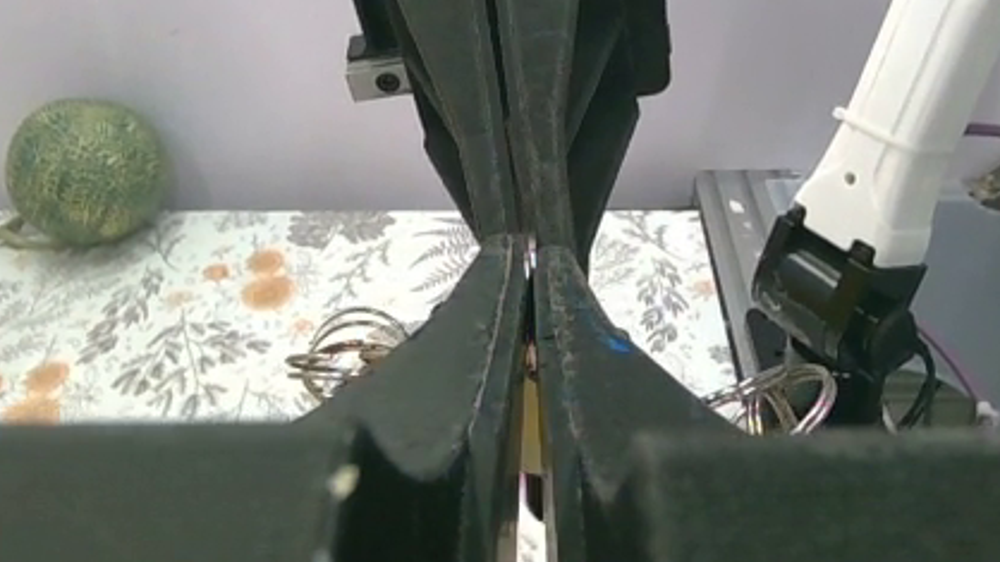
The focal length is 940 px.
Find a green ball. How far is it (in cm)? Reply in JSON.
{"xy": [87, 168], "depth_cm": 71.1}
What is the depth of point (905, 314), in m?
0.517
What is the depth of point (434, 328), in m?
0.103
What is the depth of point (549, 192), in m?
0.165
